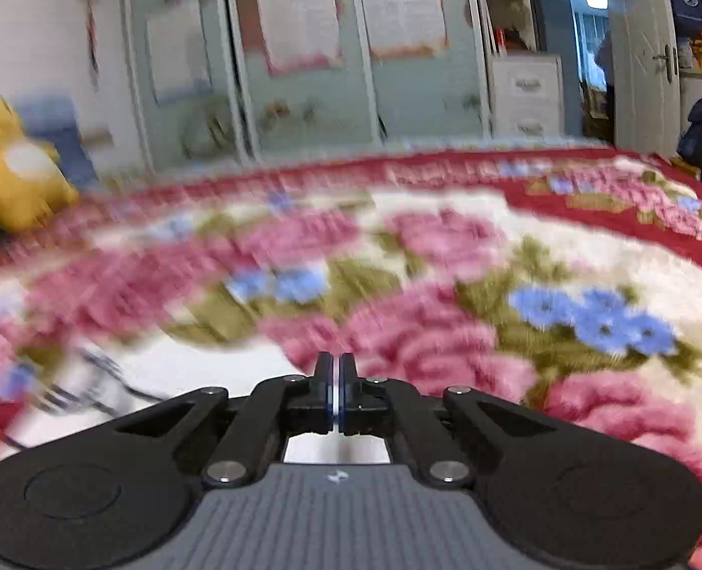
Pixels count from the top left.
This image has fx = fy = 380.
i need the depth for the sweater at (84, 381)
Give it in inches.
8.3 in
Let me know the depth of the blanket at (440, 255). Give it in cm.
37.8 cm
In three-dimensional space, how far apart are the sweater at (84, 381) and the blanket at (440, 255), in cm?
33.8 cm
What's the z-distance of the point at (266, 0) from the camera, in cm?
158.1 cm
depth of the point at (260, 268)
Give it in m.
0.414 m
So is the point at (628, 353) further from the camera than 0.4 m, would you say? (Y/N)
N
